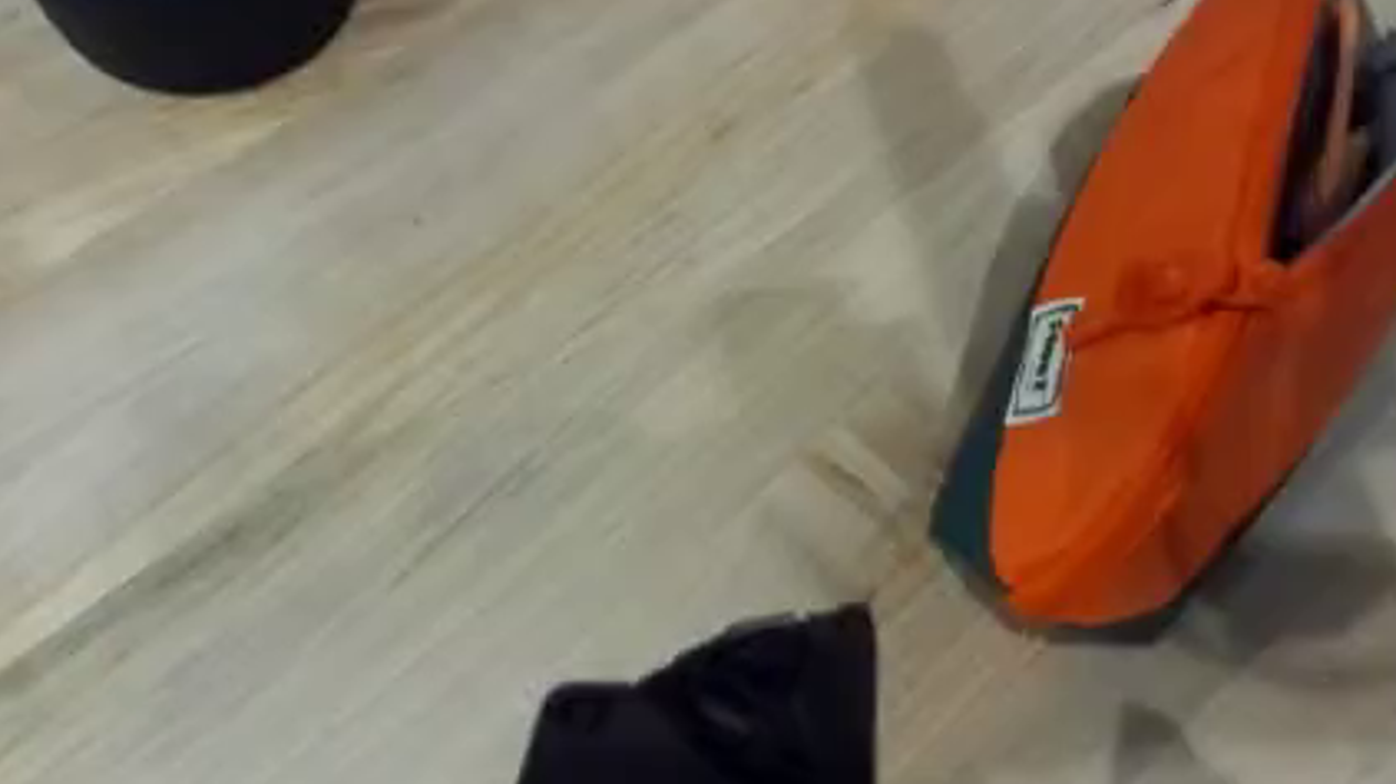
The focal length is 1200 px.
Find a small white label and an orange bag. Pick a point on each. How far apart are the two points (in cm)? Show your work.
Small white label: pixel (1053, 362), depth ≈ 33.3 cm
Orange bag: pixel (1222, 305), depth ≈ 28.7 cm
Difference across the image ≈ 3.4 cm
Depth difference = 33.3 − 28.7 = 4.6 cm
Straight-line distance = √(difference across the image² + depth difference²) = √(3.4² + 4.6²) = 5.7 cm
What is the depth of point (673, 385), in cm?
36.4
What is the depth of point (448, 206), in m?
0.369
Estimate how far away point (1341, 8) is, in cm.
37.7
